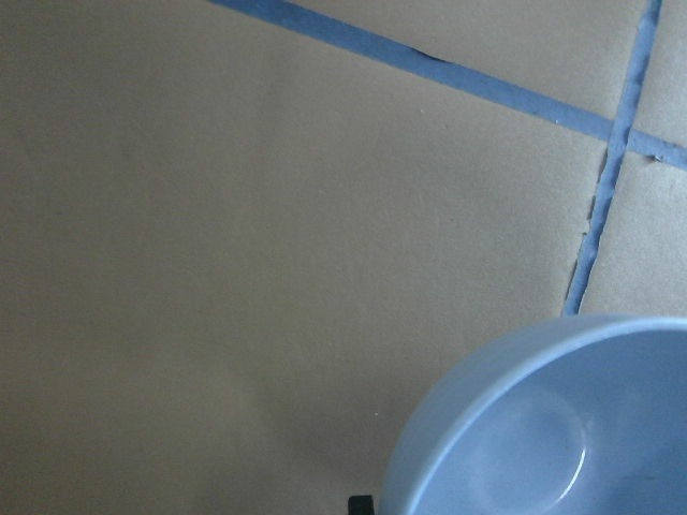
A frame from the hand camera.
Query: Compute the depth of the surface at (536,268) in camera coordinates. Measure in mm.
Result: Approximately 222 mm.
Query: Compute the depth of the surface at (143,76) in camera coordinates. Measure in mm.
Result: Approximately 180 mm.
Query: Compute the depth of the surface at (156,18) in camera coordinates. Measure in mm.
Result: Approximately 180 mm.
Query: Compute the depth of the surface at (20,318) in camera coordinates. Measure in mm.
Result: Approximately 177 mm.
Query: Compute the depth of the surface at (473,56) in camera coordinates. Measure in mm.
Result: Approximately 208 mm.
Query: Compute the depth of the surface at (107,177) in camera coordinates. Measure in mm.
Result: Approximately 180 mm.
